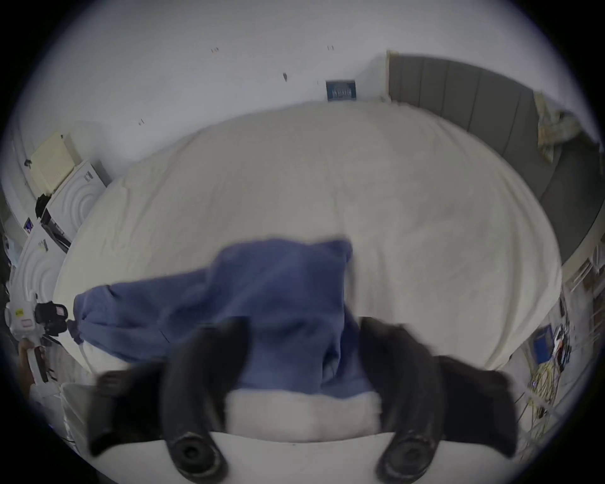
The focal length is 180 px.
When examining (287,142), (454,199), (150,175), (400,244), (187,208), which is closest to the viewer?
(400,244)

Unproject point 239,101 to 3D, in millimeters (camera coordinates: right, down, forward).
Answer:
(-365, -811, 778)

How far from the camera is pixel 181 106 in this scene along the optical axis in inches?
27.51

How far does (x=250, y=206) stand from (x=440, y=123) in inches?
27.09

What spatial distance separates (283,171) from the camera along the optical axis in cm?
34.9

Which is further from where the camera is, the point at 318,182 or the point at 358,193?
the point at 318,182

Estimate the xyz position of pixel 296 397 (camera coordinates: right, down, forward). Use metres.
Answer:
(-0.006, 0.158, 0.137)

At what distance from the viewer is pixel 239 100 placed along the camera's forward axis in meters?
0.78

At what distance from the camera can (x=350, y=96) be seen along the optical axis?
0.82 metres

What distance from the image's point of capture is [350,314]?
17.7 cm

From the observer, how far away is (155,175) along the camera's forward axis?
0.50 m

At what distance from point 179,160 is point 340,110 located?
0.67m

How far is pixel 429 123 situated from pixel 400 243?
1.840 feet

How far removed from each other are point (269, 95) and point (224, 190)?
2.792 feet

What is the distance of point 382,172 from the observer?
1.006ft

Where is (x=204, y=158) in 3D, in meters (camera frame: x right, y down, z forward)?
(-0.310, -0.267, 0.475)

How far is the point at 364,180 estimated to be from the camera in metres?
0.30

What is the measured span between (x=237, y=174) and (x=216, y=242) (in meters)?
0.19

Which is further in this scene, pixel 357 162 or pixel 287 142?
pixel 287 142

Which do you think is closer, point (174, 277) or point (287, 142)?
point (174, 277)

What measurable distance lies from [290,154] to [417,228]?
1.035 feet

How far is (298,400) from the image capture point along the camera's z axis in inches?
5.33

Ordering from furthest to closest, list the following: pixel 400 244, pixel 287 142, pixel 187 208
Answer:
pixel 287 142
pixel 187 208
pixel 400 244
